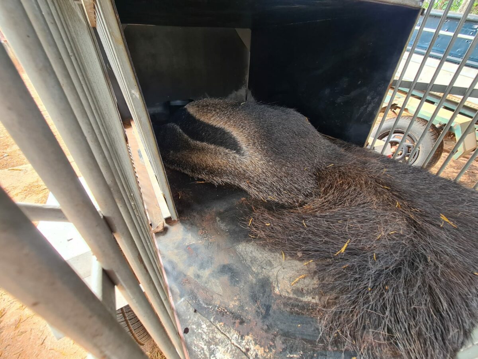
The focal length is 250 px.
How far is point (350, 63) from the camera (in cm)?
137.1
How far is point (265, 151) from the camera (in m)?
1.265
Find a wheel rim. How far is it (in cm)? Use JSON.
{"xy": [403, 147], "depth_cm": 187.9}
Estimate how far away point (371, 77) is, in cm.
132.2
